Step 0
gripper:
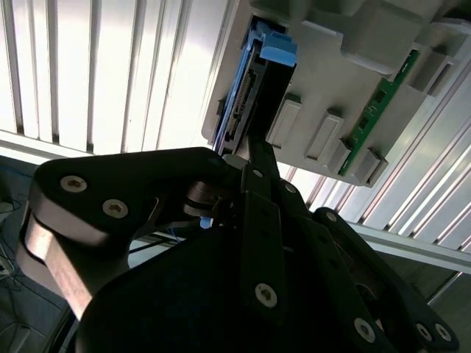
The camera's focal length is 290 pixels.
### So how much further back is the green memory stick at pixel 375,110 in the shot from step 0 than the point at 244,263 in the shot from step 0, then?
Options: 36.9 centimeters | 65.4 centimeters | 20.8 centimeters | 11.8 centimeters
20.8 centimeters

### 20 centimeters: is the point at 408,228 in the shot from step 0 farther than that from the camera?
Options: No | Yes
Yes

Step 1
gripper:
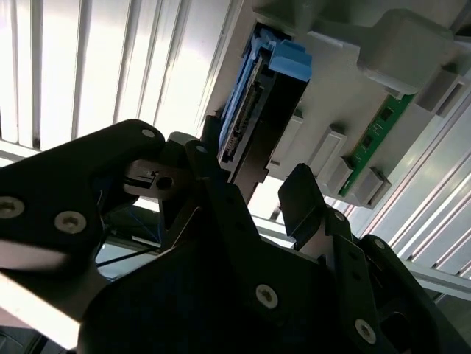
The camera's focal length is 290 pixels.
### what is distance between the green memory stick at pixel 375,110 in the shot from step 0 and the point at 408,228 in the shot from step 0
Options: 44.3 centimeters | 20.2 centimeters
20.2 centimeters

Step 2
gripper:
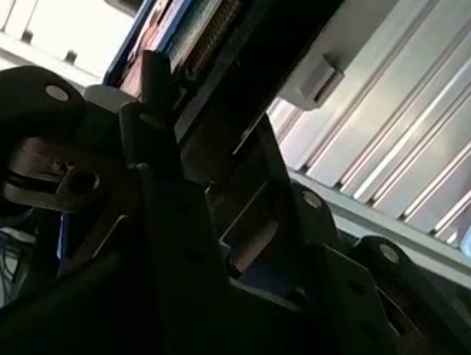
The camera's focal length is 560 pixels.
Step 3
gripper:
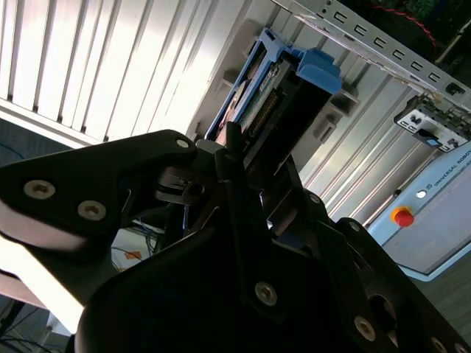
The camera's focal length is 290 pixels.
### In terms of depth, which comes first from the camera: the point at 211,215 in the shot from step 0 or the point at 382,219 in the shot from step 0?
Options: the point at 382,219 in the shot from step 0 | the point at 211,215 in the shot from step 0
the point at 211,215 in the shot from step 0

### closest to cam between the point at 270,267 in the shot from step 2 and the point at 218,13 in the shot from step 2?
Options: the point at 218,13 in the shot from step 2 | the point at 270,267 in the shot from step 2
the point at 270,267 in the shot from step 2

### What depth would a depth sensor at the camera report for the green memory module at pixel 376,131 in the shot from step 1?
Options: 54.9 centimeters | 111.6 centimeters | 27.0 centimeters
27.0 centimeters

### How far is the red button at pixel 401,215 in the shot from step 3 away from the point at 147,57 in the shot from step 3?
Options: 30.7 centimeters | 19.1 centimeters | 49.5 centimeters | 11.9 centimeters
49.5 centimeters

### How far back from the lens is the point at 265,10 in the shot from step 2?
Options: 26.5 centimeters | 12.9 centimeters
12.9 centimeters

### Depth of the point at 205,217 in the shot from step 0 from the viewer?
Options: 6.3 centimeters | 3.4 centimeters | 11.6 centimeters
11.6 centimeters

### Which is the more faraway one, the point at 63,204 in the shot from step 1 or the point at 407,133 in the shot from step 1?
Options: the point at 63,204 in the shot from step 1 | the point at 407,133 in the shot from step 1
the point at 407,133 in the shot from step 1

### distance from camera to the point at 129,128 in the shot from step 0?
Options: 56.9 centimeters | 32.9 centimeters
32.9 centimeters

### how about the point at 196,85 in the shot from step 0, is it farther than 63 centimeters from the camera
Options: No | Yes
No

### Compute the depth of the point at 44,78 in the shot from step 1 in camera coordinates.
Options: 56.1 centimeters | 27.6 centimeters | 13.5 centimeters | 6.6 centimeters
27.6 centimeters

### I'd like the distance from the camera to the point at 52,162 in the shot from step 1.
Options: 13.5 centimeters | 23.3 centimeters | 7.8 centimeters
7.8 centimeters

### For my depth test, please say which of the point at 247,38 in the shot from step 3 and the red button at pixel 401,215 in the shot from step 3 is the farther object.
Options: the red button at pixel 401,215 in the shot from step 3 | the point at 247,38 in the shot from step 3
the red button at pixel 401,215 in the shot from step 3

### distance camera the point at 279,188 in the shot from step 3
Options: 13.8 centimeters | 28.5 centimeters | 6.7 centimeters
13.8 centimeters

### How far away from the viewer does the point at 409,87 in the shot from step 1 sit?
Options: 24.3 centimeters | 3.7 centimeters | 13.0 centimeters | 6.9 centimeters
13.0 centimeters

